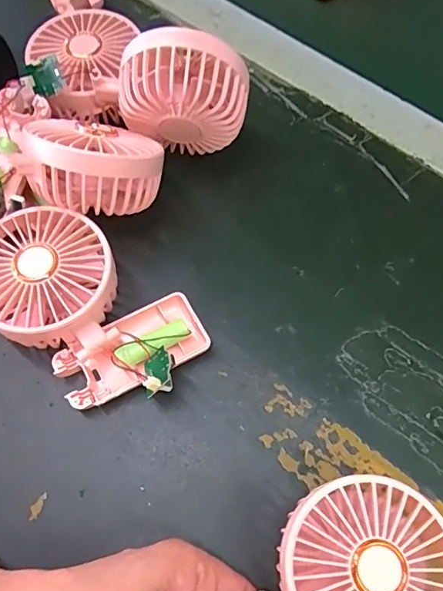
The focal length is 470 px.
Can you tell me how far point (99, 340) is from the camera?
0.288m

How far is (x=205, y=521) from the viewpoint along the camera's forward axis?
26.5cm

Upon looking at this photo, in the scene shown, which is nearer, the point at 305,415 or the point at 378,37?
the point at 305,415

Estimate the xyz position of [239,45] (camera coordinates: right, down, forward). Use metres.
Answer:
(0.014, -0.199, 0.414)

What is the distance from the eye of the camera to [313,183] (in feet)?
1.201

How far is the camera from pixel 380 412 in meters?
0.293

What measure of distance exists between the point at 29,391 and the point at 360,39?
422 millimetres

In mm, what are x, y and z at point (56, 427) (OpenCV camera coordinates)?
(-104, 84, 289)

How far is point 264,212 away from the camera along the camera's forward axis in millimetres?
358

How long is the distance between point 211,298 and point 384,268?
12.3cm

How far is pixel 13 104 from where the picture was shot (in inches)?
13.48

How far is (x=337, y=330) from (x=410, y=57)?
1.004 ft

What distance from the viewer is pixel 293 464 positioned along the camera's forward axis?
27.9 centimetres

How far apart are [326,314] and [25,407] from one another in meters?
0.207

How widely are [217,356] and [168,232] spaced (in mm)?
101

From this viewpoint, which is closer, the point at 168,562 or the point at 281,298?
the point at 168,562

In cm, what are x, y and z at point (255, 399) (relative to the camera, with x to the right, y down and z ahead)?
(2.2, 6.8, 29.6)

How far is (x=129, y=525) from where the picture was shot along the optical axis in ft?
0.857

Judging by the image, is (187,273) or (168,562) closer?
(168,562)

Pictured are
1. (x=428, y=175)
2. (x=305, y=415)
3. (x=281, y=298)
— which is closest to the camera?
(x=305, y=415)

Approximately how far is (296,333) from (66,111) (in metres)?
0.230

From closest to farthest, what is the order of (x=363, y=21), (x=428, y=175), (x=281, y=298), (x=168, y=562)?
1. (x=168, y=562)
2. (x=281, y=298)
3. (x=428, y=175)
4. (x=363, y=21)

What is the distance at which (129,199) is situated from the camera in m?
0.310
